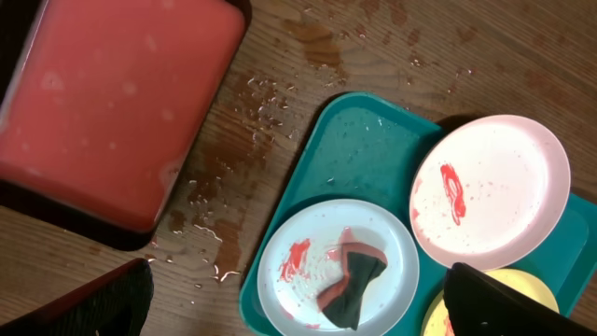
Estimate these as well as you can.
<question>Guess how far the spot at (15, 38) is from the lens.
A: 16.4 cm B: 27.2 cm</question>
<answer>B</answer>
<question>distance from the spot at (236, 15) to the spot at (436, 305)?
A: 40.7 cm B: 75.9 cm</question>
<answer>A</answer>
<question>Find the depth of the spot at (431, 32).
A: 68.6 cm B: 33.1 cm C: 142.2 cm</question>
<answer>B</answer>
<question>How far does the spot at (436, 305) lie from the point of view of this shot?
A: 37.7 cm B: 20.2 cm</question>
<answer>A</answer>
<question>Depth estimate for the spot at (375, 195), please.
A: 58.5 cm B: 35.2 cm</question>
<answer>B</answer>
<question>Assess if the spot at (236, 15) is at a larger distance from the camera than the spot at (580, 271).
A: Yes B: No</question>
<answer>B</answer>
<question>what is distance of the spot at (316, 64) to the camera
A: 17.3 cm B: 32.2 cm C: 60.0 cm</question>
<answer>B</answer>
